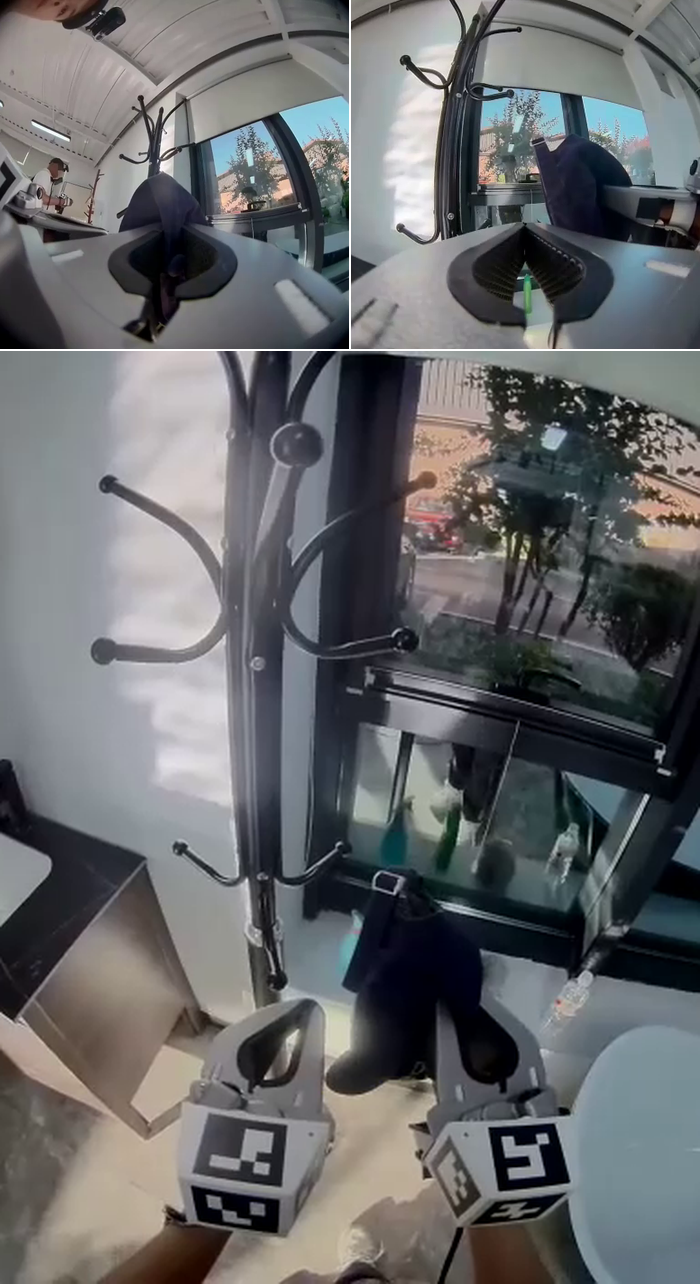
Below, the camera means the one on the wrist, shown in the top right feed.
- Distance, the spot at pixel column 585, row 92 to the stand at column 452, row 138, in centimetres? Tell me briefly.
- Straight line: 101.0 cm.
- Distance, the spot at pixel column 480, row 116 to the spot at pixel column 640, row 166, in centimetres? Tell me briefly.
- Straight line: 130.4 cm.
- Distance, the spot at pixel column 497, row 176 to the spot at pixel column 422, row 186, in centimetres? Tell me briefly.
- Straight line: 40.4 cm.
